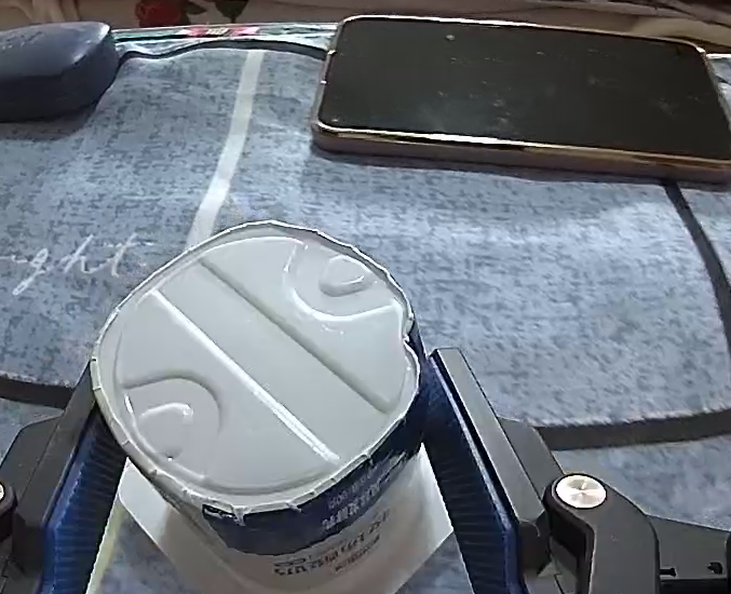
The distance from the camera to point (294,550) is 4 in.
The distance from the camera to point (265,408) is 3 in.
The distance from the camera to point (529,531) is 3 in.
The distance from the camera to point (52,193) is 9 in.
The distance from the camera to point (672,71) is 9 in.
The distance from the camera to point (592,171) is 8 in.
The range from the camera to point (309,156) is 9 in.
